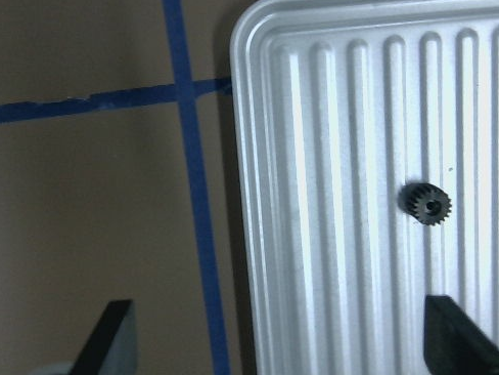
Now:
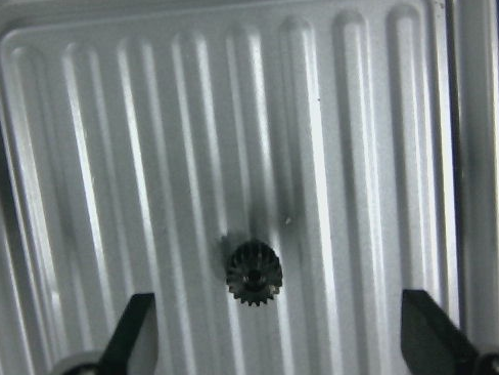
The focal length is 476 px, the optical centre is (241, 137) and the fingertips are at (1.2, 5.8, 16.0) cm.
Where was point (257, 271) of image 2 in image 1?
[432, 202]
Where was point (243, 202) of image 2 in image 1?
[420, 156]
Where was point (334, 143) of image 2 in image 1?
[487, 116]
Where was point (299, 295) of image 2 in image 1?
[454, 221]
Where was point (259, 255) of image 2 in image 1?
[432, 191]
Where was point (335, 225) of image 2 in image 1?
[483, 172]
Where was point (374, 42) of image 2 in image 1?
out of view
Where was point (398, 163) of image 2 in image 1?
out of view
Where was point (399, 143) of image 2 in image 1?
out of view
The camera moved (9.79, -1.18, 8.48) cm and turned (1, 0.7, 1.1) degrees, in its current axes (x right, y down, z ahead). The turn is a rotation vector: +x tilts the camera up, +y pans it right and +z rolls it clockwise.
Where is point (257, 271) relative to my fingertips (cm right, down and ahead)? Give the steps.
Same point in image 1: (432, 202)
Lens distortion: small
Without the rotation = (432, 202) rotated by (-1, -0.7, -1.1) degrees = (427, 207)
Shift in x = 427 − 257 = 170 px
Pixels from centre = 427 − 241 = 186 px
Depth = (focal length × move right − pixels from centre × move ahead) ÷ shift = (476 × 9.79 − 186 × 8.48) ÷ 170 = (4660.04 − 1577.28) ÷ 170 = 3082.76 ÷ 170 = 18.1 cm
Right of the camera = (x − centre x) × depth ÷ focal length = (257 − 241) × 18.1 ÷ 476 = 0.6 cm
Down from the camera = (y − centre y) × depth ÷ focal length = (271 − 137) × 18.1 ÷ 476 = 5.1 cm
Offset = (right, down, depth) − fingertips = (0.6, 5.1, 18.1) − (1.2, 5.8, 16.0) = (-0.6, -0.7, 2.1) cm
Between the fingers? no
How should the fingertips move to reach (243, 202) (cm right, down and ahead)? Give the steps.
Same point in image 1: (420, 156)
Lens distortion: small
Without the rotation = (420, 156) rotated by (-1, -0.7, -1.1) degrees = (414, 161)
Shift in x = 414 − 243 = 171 px
Pixels from centre = 414 − 241 = 173 px
Depth = (focal length × move right − pixels from centre × move ahead) ÷ shift = (476 × 9.79 − 173 × 8.48) ÷ 171 = (4660.04 − 1467.04) ÷ 171 = 3193 ÷ 171 = 18.7 cm
Right of the camera = (x − centre x) × depth ÷ focal length = (243 − 241) × 18.7 ÷ 476 = 0.1 cm
Down from the camera = (y − centre y) × depth ÷ focal length = (202 − 137) × 18.7 ÷ 476 = 2.6 cm
Offset = (right, down, depth) − fingertips = (0.1, 2.6, 18.7) − (1.2, 5.8, 16.0) = (-1.1, -3.2, 2.7) cm
Between the fingers? no
